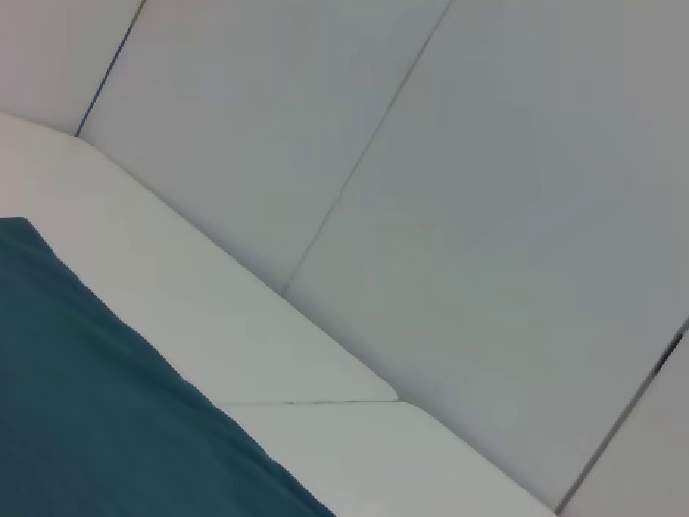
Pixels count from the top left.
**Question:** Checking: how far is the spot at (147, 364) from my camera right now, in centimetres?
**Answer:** 62.9 centimetres or so.

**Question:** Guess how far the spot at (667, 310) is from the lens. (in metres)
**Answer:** 0.830 metres.

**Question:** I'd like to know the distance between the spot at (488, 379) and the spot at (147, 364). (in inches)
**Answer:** Roughly 15.7 inches.

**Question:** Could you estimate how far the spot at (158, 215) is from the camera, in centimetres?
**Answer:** Estimated at 104.5 centimetres.

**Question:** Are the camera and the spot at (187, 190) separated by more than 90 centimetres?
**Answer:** yes

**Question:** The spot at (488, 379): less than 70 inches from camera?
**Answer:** yes

